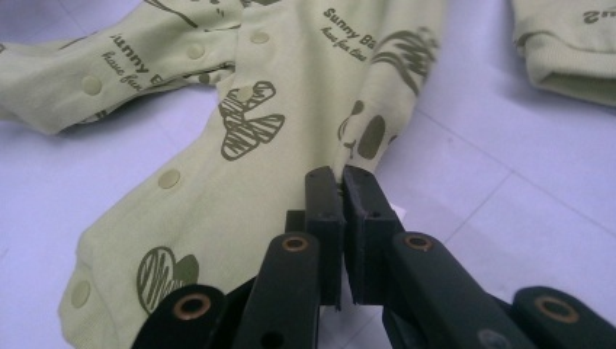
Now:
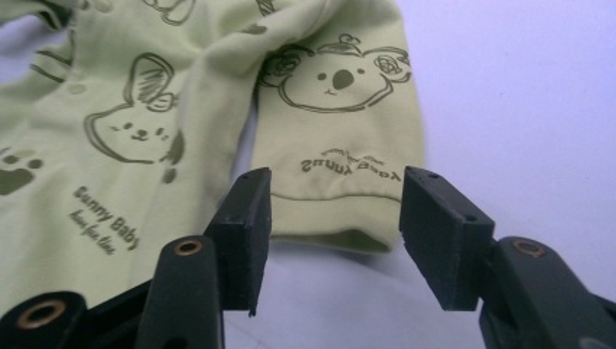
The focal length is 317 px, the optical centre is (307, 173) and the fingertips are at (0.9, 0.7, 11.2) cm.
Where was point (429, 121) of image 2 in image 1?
out of view
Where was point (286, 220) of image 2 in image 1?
[568, 62]
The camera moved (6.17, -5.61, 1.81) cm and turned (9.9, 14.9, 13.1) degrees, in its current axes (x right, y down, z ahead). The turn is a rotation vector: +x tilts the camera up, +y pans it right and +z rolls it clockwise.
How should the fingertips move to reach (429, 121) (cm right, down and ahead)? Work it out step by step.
Same point in image 1: out of view, so can't triangulate
Estimated depth ≈ 17.5 cm
Right of the camera = (x − centre x) × depth ÷ focal length = (429 − 307) × 17.5 ÷ 317 = 6.7 cm
Down from the camera = (y − centre y) × depth ÷ focal length = (121 − 173) × 17.5 ÷ 317 = -2.9 cm
From the fingertips = (right, down, depth) − fingertips = (6.7, -2.9, 17.5) − (0.9, 0.7, 11.2) = (5.8, -3.6, 6.3) cm
Would closing now pinch that exact spot? no
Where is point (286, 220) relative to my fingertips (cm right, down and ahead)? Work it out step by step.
Same point in image 1: (568, 62)
Lens distortion: small
Without the rotation = (568, 62) rotated by (-9.9, -14.9, -13.1) degrees = (425, 95)
Disparity in x = 425 − 286 = 139 px
Pixels from centre = 425 − 307 = 118 px
Depth = (focal length × move right − pixels from centre × move ahead) ÷ disparity = (317 × 6.17 − 118 × 1.81) ÷ 139 = (1955.89 − 213.58) ÷ 139 = 1742.31 ÷ 139 = 12.5 cm
Right of the camera = (x − centre x) × depth ÷ focal length = (286 − 307) × 12.5 ÷ 317 = -0.8 cm
Down from the camera = (y − centre y) × depth ÷ focal length = (220 − 173) × 12.5 ÷ 317 = 1.9 cm
From the fingertips = (right, down, depth) − fingertips = (-0.8, 1.9, 12.5) − (0.9, 0.7, 11.2) = (-1.7, 1.2, 1.3) cm
Would closing now pinch that exact spot? maybe
